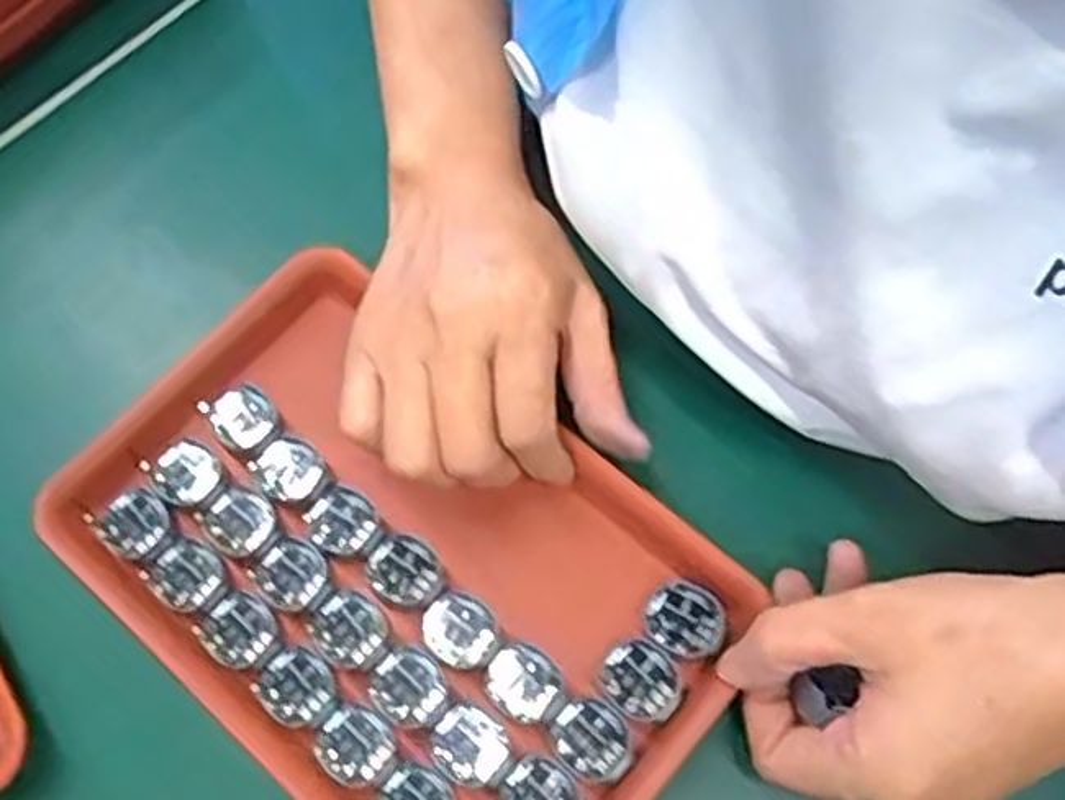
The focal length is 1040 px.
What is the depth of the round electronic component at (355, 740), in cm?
35.8
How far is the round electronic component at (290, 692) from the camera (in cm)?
36.5
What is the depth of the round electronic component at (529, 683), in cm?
36.3
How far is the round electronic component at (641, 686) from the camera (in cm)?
36.2
